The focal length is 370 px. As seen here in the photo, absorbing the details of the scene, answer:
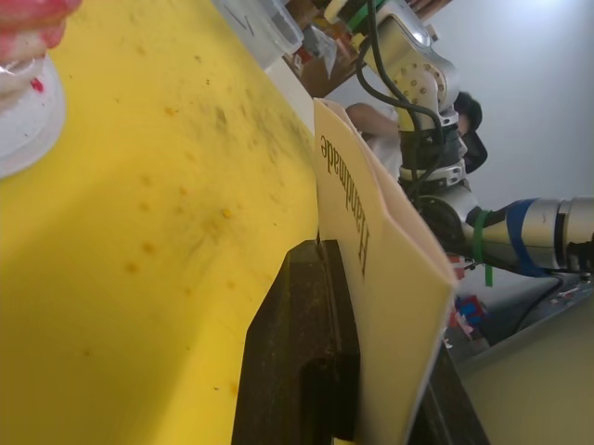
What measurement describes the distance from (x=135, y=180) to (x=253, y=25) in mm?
323

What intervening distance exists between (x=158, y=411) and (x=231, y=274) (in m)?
0.09

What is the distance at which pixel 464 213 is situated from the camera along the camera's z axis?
1.255 ft

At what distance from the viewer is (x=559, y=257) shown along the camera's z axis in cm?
32.2

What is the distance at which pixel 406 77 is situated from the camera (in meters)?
0.36

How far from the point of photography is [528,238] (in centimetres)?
33.5

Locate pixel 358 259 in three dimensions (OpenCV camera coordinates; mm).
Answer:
(10, 5, 63)

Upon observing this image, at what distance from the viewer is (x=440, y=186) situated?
0.40 m

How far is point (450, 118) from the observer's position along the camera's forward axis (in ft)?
1.24

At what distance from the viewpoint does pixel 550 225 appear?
325 millimetres

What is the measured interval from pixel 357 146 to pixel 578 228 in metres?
0.33

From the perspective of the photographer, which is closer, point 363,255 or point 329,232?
point 363,255

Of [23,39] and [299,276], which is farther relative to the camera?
[23,39]

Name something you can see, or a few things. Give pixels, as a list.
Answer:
- person (465, 120)

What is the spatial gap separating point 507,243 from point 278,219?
22.2cm

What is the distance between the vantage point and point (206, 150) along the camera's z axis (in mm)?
257

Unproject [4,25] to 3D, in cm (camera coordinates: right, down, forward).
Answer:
(-7.9, -5.5, 9.8)

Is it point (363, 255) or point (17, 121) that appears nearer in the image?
point (363, 255)
